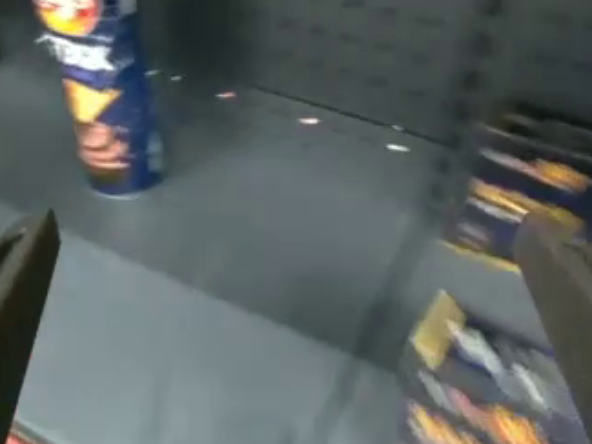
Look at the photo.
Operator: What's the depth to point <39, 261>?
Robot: 10.9 cm.
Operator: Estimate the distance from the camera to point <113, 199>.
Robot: 44.7 cm.
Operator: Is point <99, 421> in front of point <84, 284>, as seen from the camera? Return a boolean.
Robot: True
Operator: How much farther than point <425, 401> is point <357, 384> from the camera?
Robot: 8.4 cm.
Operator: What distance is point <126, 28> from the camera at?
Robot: 37.1 cm.
